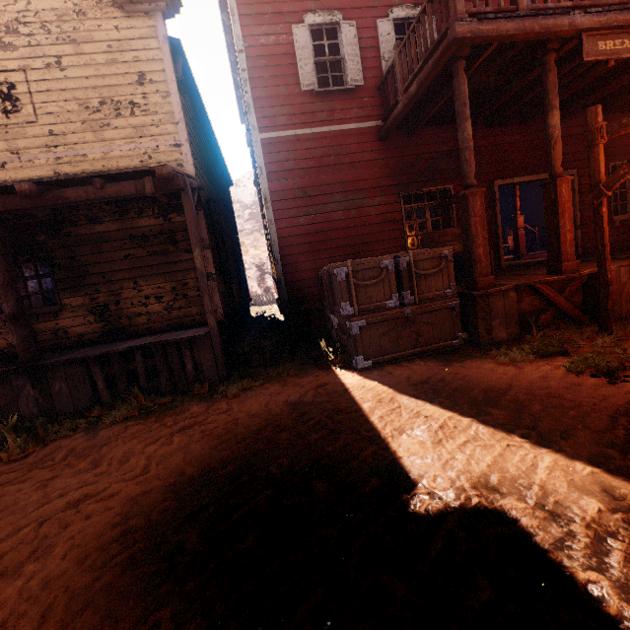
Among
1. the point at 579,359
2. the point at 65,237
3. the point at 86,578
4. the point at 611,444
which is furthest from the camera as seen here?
the point at 65,237

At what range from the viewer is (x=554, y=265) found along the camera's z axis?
567 cm

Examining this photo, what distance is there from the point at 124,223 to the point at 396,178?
6.42 metres

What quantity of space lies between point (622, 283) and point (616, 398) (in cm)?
378

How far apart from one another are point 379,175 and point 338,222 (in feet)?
4.95

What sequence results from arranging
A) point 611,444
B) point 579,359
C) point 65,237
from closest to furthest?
point 611,444 < point 579,359 < point 65,237

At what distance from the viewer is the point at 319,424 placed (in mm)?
3623

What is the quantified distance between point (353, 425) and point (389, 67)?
7.34 metres

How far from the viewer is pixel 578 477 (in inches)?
87.3

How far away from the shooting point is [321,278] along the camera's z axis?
7.06 m

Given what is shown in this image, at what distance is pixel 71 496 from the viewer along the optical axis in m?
2.97

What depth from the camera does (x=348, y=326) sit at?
17.3 ft

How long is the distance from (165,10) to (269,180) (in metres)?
3.94

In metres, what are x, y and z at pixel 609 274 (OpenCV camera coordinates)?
(4.40, -0.60, 4.71)

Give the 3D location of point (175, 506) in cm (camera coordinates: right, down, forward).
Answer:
(-116, 158, 260)

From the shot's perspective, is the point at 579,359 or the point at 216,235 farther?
the point at 216,235

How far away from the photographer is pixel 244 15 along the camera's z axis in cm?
698

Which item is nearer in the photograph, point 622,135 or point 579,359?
point 579,359

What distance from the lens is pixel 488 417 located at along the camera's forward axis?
3182 mm

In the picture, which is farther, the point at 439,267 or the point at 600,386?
the point at 439,267

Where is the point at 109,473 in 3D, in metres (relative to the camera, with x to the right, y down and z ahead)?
(-2.16, 1.67, 3.32)

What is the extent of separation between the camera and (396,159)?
7.77 metres

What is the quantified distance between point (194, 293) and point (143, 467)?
4.63 m
